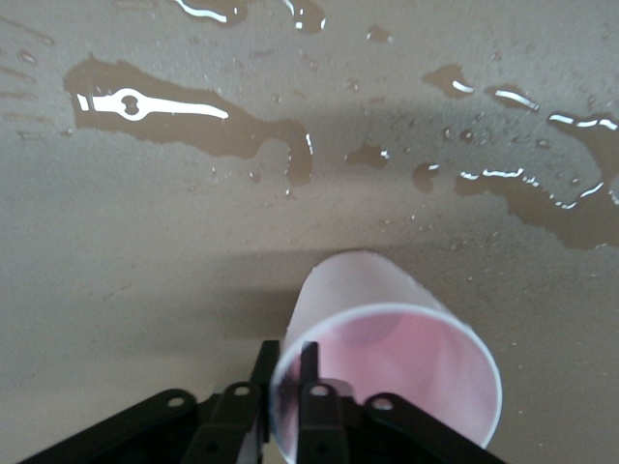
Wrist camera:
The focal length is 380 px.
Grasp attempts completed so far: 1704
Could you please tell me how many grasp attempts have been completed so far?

1704 grasp attempts

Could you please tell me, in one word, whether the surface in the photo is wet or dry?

Wet

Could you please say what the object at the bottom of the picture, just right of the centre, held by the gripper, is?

It is a pink cup.

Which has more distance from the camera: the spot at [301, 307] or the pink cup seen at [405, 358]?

the pink cup seen at [405, 358]

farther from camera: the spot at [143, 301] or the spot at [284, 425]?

the spot at [143, 301]

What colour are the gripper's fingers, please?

Black

